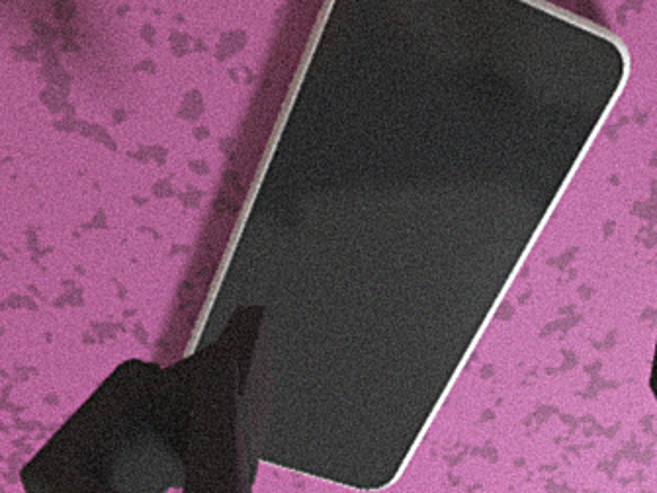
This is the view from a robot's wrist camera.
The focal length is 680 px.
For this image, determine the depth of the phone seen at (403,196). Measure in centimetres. 17.4 cm from the camera.
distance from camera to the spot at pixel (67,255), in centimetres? Approximately 19.5 cm.
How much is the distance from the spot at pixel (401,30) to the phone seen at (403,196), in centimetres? My estimate is 4.3 cm.
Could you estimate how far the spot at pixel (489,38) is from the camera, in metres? The camera is 0.154 m from the spot at pixel (489,38).
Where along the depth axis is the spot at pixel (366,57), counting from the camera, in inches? Approximately 6.2 in.
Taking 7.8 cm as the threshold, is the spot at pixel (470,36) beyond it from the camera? Yep
